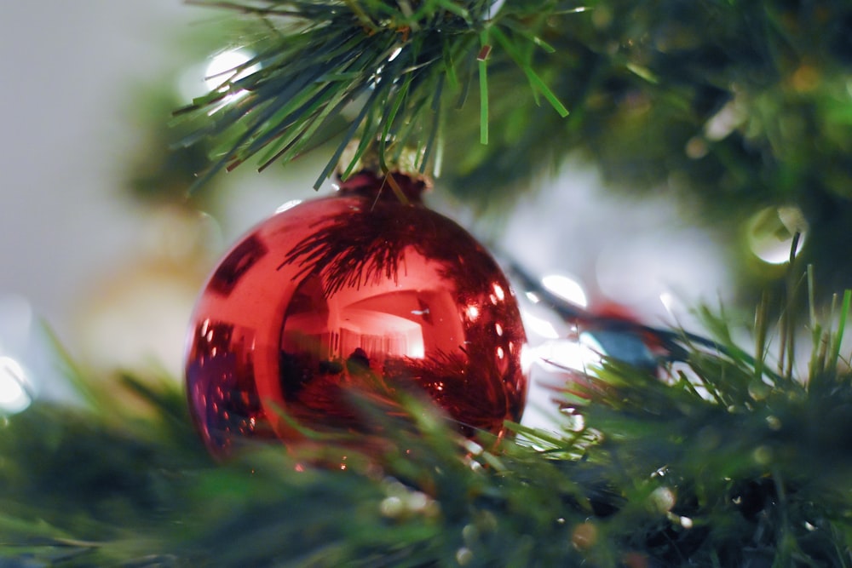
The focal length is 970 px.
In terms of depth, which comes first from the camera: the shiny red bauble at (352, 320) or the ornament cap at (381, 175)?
shiny red bauble
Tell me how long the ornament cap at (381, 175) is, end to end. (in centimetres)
1.9
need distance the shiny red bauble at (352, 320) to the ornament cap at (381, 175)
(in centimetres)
4.1
